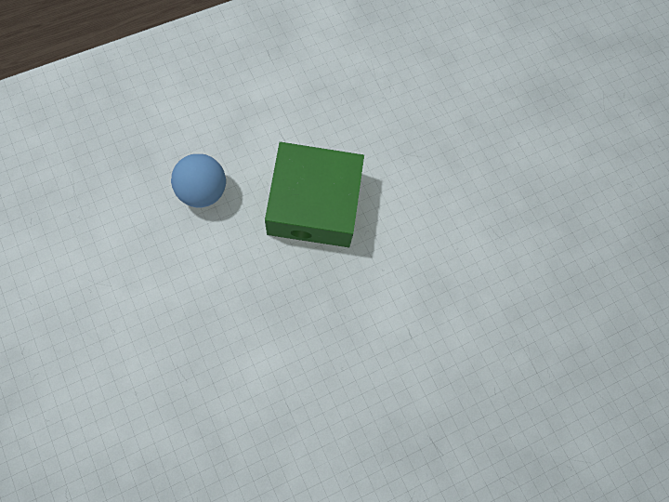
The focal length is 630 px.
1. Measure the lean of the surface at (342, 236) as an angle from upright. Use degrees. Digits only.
1
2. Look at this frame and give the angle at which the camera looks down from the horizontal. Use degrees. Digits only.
72
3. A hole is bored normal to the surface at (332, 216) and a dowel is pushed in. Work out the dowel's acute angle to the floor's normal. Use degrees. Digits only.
0
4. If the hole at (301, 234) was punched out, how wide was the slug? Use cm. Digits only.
1.6
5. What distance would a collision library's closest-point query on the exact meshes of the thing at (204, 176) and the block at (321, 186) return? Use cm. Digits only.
3.5
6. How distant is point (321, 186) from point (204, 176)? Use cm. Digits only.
8.3
